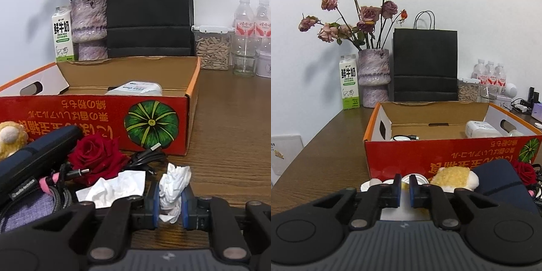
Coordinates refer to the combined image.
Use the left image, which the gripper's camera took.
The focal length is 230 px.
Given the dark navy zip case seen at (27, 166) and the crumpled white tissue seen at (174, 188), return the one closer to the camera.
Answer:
the crumpled white tissue
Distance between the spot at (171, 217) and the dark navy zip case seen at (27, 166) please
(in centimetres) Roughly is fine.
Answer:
about 14 cm
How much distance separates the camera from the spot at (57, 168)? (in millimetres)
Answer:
about 219 mm
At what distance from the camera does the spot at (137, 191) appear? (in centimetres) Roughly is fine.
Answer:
about 17 cm
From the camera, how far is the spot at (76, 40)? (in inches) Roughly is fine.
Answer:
about 26 in
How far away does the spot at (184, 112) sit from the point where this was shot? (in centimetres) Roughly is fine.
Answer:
about 22 cm
